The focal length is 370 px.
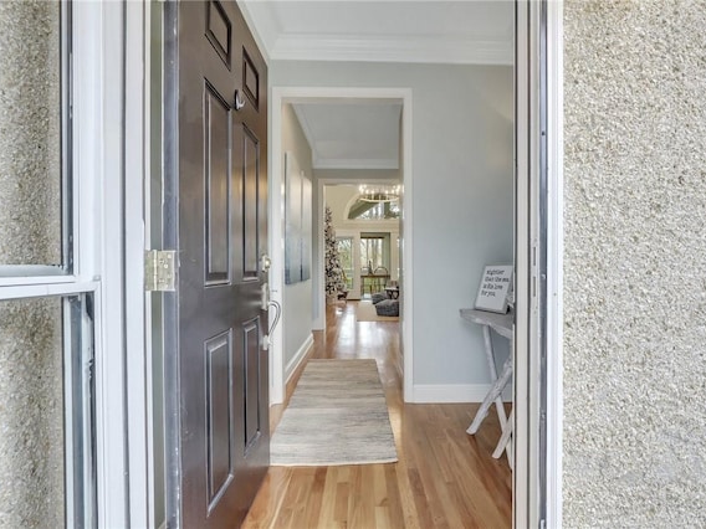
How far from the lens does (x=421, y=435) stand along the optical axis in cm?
227

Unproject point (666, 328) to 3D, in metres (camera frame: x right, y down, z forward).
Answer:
(0.74, 0.15, 0.84)

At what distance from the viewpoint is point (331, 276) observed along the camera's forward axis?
28.9 ft

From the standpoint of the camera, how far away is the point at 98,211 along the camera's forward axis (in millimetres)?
805

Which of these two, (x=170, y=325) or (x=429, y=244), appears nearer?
(x=170, y=325)

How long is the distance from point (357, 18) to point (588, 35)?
6.69ft

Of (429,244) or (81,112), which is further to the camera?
(429,244)

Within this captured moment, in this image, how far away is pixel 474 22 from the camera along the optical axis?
2504 millimetres

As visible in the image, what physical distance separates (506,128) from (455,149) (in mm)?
422

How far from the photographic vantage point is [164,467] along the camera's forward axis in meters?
0.98

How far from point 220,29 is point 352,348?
3.97 m

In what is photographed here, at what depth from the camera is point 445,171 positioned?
9.16ft

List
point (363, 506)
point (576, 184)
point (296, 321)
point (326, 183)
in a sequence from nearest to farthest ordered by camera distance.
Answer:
1. point (576, 184)
2. point (363, 506)
3. point (296, 321)
4. point (326, 183)

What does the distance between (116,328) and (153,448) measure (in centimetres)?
34

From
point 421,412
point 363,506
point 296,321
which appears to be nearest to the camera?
point 363,506

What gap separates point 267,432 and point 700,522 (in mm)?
1576

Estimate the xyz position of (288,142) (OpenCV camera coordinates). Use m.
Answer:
(-0.59, -1.14, 3.47)

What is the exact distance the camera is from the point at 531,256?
2.87 feet

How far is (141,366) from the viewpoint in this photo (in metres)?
0.90

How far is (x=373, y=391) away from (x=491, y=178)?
6.34ft

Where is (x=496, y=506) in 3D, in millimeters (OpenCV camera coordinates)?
(620, 1039, 1572)

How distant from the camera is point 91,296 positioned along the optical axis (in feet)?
2.63
